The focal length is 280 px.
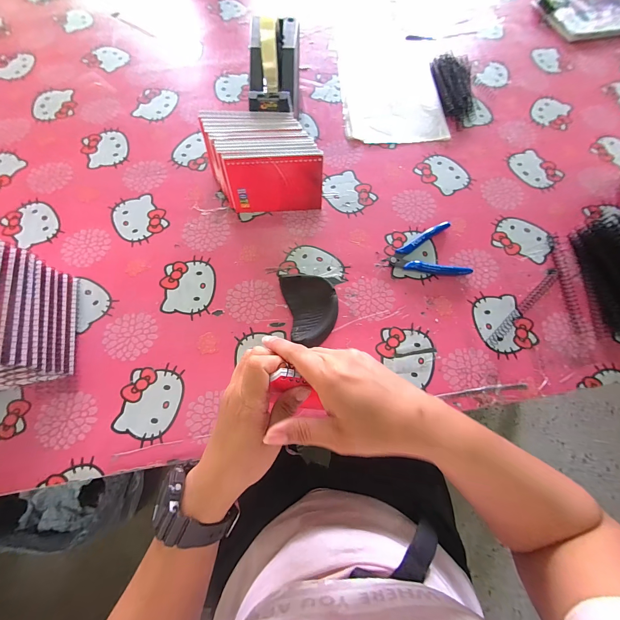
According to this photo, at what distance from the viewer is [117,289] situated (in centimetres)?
37.9

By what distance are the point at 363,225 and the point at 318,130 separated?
8.00 inches

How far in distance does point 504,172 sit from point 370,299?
1.077 feet

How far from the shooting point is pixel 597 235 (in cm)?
38.0

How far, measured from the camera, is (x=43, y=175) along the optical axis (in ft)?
1.436

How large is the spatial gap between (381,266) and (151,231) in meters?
0.342

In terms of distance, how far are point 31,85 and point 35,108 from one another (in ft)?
0.235

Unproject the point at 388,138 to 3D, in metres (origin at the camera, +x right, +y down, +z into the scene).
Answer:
(0.135, -0.296, 0.476)

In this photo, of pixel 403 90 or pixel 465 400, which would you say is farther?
pixel 403 90

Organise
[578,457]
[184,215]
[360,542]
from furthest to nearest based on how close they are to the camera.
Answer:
[578,457], [184,215], [360,542]

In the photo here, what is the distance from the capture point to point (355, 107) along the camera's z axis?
502 mm

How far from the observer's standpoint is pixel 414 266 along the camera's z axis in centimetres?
38.2

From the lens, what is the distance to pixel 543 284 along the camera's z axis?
0.383 meters

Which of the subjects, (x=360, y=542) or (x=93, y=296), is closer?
(x=360, y=542)

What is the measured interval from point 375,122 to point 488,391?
1.542 ft

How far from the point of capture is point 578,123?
498 mm

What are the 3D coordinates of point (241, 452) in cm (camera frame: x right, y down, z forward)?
(-5.2, 10.9, 21.1)

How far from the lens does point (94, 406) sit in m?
0.331

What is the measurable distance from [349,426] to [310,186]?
1.079 ft

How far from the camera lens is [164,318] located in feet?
1.202

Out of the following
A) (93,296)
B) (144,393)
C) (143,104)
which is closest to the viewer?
(144,393)

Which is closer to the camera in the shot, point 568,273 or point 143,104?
point 568,273

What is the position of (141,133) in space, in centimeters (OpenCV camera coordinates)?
(-28.9, -30.2, 47.2)
